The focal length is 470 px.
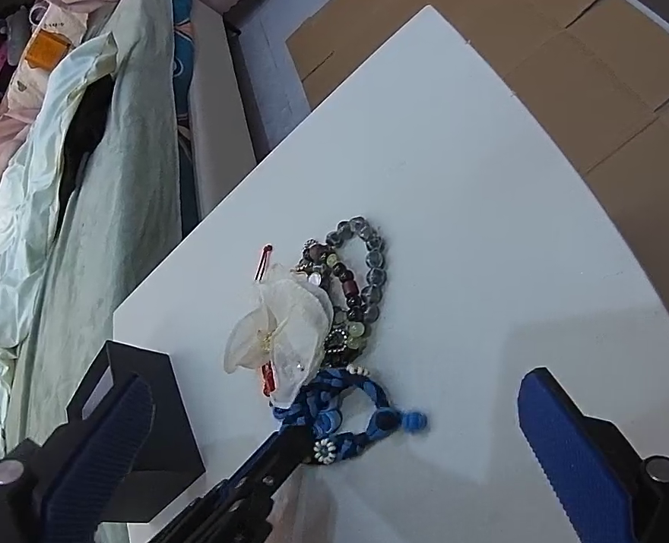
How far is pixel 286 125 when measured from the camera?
1175 mm

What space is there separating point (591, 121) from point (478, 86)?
1.718 ft

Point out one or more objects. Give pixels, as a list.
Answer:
- blue bracelet (353, 426)

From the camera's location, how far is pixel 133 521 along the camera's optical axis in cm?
33.2

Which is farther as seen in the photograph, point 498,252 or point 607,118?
point 607,118

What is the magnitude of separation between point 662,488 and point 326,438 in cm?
20.0

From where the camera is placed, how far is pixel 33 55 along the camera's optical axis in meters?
1.198

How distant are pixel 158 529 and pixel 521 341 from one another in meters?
0.329

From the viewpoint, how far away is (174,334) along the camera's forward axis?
38.9 centimetres

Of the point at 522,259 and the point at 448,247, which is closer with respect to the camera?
the point at 522,259

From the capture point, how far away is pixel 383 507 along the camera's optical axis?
214mm

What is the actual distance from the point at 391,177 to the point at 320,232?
0.198 ft

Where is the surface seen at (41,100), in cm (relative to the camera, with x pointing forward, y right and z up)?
(163.5, -127.3, 72.2)

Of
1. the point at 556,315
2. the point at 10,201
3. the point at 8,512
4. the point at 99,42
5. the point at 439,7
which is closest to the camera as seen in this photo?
the point at 8,512

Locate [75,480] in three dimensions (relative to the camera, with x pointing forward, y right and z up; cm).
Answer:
(7.2, -4.9, -4.0)

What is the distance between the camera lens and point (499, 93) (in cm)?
22.9

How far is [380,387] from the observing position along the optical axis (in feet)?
0.777

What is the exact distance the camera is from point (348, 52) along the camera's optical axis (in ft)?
3.582
